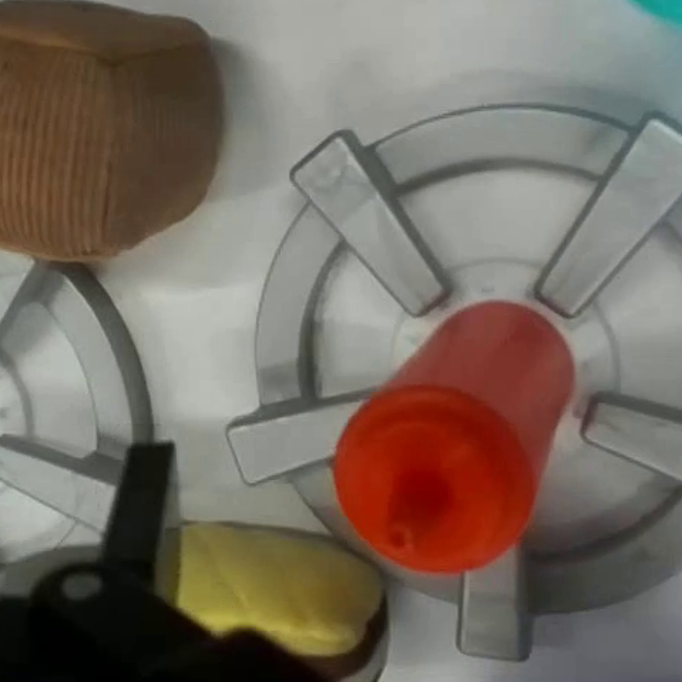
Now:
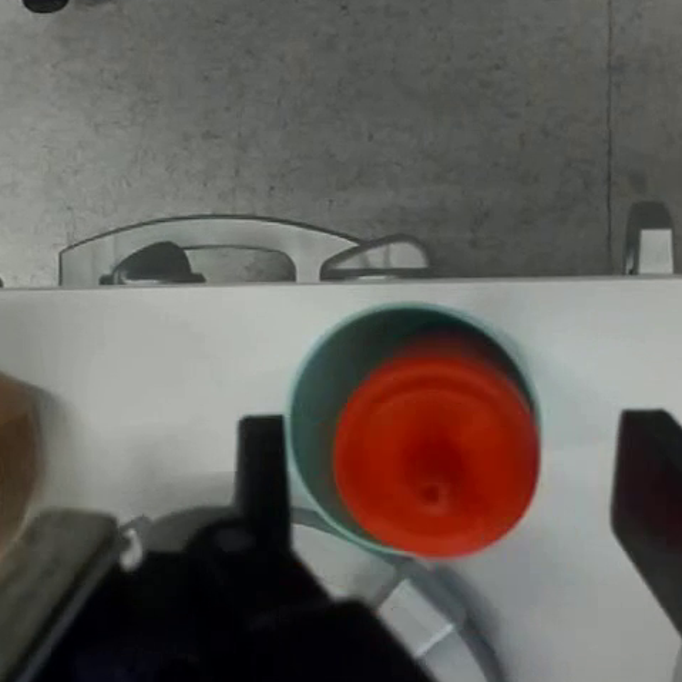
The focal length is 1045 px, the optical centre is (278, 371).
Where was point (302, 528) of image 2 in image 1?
[519, 115]
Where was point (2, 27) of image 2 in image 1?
out of view
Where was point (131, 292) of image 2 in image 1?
out of view
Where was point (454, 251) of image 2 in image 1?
out of view
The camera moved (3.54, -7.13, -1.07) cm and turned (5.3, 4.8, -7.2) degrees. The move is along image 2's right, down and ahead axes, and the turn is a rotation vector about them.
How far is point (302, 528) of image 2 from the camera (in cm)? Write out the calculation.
In image 1: (519, 115)
Lens distortion: small
Without the rotation = (519, 115) rotated by (-5.3, -4.8, 7.2) degrees = (448, 244)
Parallax in y = 244 - 528 = -284 px
Pixels from centre = 244 - 371 = -127 px
Depth = (focal length · move down - pixels from centre · move ahead) / parallax = (1045 · (-7.13) - (-127) · (-1.07)) / (-284) = (-7450.85 - 135.89) / (-284) = -7586.74 / (-284) = 26.7 cm
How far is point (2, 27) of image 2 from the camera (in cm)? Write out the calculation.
In image 1: out of view, so can't triangulate
Depth ≈ 79.5 cm
